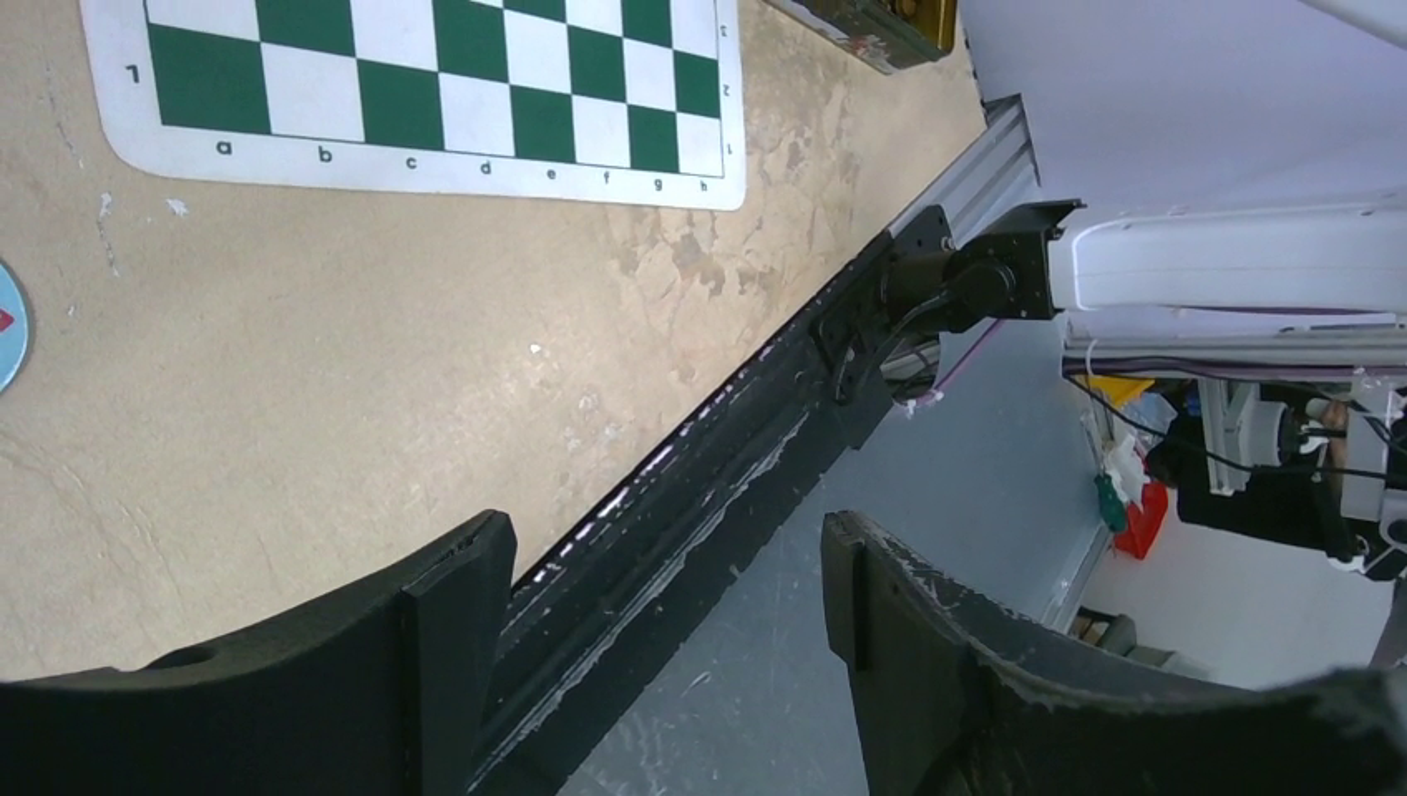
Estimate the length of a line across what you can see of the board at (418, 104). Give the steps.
True size ≈ 33.2 cm
Opposite edges: (98, 104), (740, 104)
Size in pixels = 740 − 98 = 642 px
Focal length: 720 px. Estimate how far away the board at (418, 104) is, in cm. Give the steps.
Depth = focal length × true size ÷ size in pixels = 720 × 33.2 ÷ 642 = 37.2 cm
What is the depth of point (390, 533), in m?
0.342
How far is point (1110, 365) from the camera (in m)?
0.806
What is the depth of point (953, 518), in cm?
68.1
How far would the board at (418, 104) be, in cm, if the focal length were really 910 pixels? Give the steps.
Depth = focal length × true size ÷ size in pixels = 910 × 33.2 ÷ 642 = 47.1 cm
